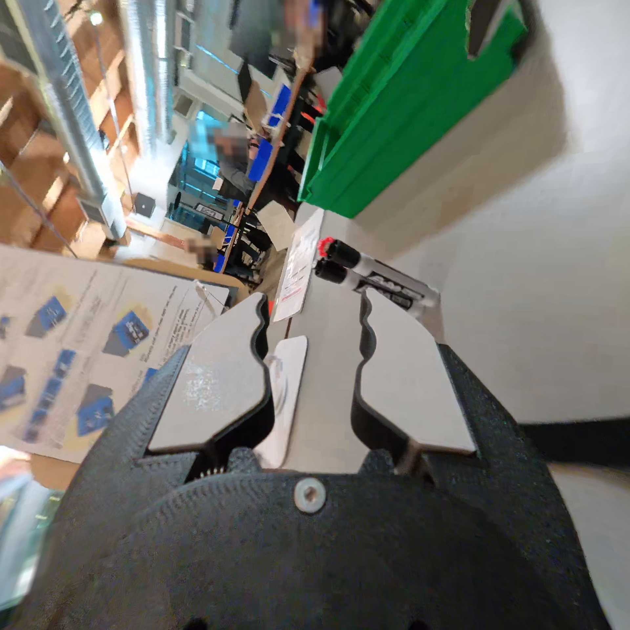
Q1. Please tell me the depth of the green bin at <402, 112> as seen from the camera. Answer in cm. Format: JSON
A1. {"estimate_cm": 29.6}

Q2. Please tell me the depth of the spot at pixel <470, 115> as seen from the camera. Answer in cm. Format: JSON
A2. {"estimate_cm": 29.2}

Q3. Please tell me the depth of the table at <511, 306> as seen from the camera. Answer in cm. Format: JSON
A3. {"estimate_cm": 19.0}

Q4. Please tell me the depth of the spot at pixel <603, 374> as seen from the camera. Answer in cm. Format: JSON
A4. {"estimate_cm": 13.9}

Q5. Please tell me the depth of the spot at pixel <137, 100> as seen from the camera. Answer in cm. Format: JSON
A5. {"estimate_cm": 492.7}

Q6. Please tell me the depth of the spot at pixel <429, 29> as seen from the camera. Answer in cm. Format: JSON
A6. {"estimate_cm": 23.0}

